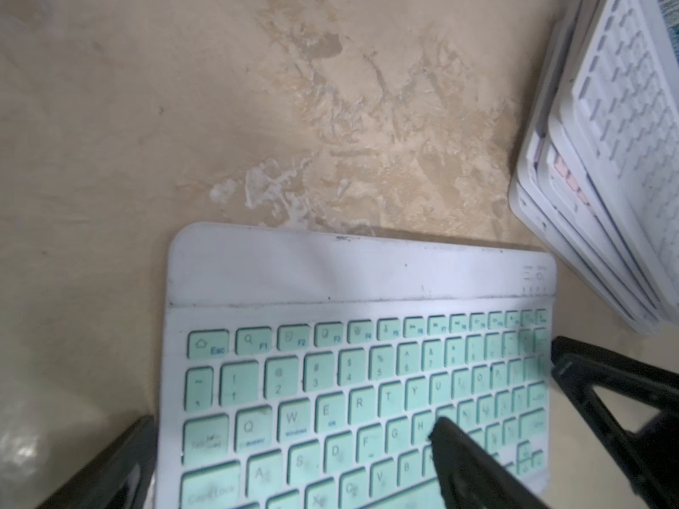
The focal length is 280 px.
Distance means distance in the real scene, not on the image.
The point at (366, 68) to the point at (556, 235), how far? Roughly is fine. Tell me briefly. Somewhere around 164 millimetres.
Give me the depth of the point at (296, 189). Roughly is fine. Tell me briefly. It's roughly 110 millimetres from the lens.
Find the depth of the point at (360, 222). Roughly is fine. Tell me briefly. Close to 127 millimetres.
